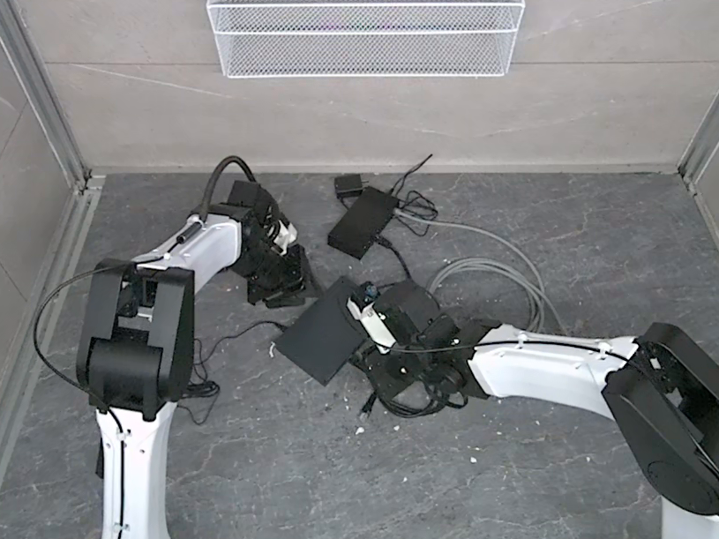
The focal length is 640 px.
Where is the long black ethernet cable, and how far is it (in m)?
(378, 237), 1.123 m
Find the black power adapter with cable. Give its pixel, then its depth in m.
(348, 186), 1.200 m
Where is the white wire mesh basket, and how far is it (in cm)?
(260, 29), 95.9 cm
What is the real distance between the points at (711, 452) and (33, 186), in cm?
109.5
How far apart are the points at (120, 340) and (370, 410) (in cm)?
43.2
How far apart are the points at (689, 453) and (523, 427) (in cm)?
43.6
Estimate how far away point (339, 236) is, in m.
1.112
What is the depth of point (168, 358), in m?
0.588
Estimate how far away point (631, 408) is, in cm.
49.6
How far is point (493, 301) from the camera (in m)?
1.049
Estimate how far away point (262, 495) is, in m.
0.851
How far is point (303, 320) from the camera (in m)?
1.022
